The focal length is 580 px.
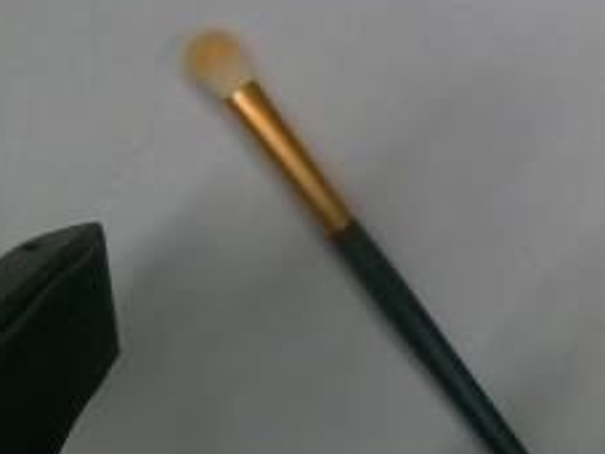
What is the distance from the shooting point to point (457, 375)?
0.428 ft

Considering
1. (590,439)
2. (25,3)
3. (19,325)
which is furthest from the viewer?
(590,439)

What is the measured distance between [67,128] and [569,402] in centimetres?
13.0

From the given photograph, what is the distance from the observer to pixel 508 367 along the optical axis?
0.135m

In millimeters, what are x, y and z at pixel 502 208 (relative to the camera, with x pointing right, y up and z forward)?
(47, 4, 133)

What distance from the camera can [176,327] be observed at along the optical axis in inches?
4.86

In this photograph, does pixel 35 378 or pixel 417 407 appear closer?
pixel 35 378

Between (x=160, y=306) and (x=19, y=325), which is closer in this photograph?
(x=19, y=325)

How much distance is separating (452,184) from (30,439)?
0.096m

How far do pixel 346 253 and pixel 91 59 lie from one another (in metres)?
0.067

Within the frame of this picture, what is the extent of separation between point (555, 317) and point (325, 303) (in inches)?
2.23

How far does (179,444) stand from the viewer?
125 mm

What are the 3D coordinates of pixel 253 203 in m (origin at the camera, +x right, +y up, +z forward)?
(-0.010, 0.005, 0.124)

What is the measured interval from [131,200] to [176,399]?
43 millimetres

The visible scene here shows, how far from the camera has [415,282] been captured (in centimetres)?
13.0

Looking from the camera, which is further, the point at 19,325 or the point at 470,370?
the point at 470,370

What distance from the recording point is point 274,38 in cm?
12.4

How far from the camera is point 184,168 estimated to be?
122mm

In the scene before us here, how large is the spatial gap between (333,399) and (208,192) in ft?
0.174

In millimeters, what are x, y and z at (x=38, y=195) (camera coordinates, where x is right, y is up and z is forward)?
(-53, 7, 118)

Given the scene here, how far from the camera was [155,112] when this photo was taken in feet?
0.396

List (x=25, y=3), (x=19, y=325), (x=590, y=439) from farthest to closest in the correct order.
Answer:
(x=590, y=439) → (x=25, y=3) → (x=19, y=325)

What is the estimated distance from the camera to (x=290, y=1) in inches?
4.87
